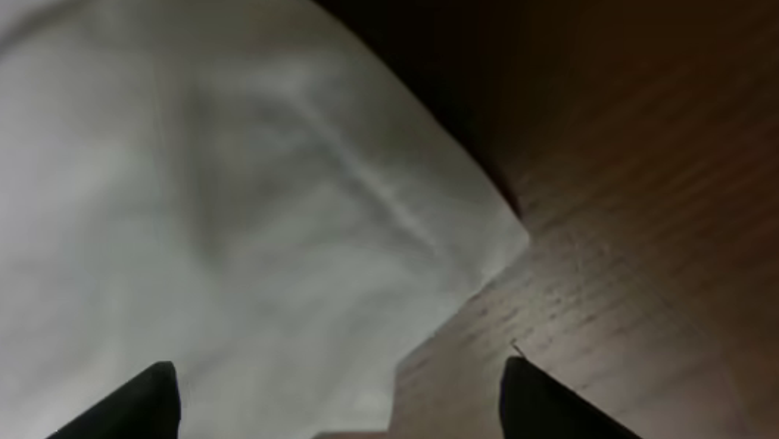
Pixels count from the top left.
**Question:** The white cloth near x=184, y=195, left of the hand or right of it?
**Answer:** Left

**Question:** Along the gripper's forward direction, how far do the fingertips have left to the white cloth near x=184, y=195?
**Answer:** Approximately 47mm

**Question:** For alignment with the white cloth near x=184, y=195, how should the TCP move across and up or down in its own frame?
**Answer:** 40mm left, then 25mm up

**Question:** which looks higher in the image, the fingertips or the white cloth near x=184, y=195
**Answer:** The white cloth near x=184, y=195

